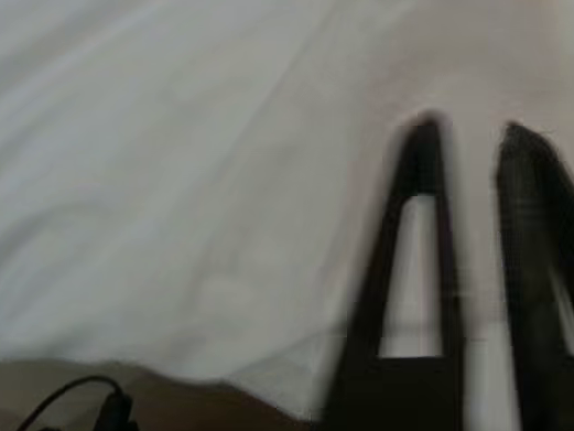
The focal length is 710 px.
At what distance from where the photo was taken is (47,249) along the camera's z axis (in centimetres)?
30.6

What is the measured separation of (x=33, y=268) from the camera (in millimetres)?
312

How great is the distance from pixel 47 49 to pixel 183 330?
0.393 ft

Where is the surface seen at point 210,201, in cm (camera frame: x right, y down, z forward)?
(-2.7, -0.6, 27.4)

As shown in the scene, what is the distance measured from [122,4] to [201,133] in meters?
0.057

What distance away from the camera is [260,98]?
0.262 m

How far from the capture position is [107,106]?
283 mm

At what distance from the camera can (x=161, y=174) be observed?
279 mm

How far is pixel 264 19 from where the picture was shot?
25.9 centimetres

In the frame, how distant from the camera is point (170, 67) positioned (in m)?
0.273

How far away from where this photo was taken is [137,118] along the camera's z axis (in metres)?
0.280

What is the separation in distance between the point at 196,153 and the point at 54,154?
0.194 feet

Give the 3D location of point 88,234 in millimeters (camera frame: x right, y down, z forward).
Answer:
(-76, 7, 295)

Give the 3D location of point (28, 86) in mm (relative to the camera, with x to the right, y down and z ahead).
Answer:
(-98, -50, 292)

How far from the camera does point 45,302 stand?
1.043ft
